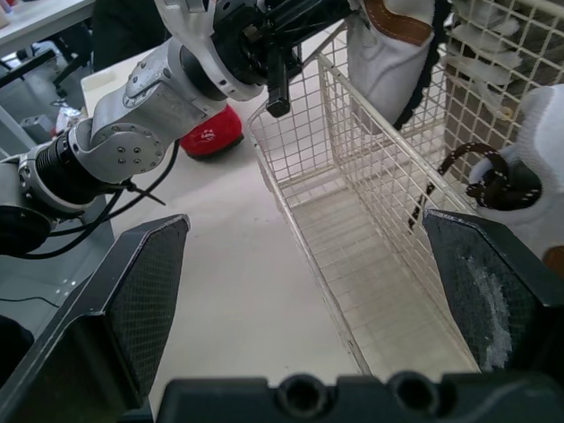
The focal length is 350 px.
In the actual world, the point at (197, 101) is how far from the point at (485, 355)?
=> 223 mm
Estimate how far from the lens the point at (517, 332) is.
=> 63 mm
Which is farther out, the point at (255, 143) or the point at (525, 211)?
=> the point at (255, 143)
distance from camera to the point at (309, 364)?
=> 257 mm
Tell me the distance from the viewpoint to the point at (485, 355).
=> 72 mm
Between the point at (309, 364) and the point at (517, 332), how far is it?
=> 216 mm
Which of the point at (197, 101) and the point at (501, 103) is the camera farther from?
=> the point at (197, 101)
